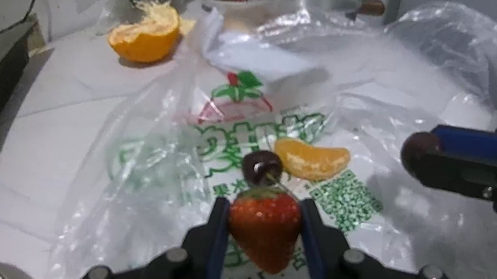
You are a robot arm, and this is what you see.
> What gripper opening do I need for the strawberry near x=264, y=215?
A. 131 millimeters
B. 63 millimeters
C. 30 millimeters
C. 30 millimeters
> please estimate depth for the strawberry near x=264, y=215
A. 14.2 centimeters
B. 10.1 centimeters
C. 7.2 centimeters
B. 10.1 centimeters
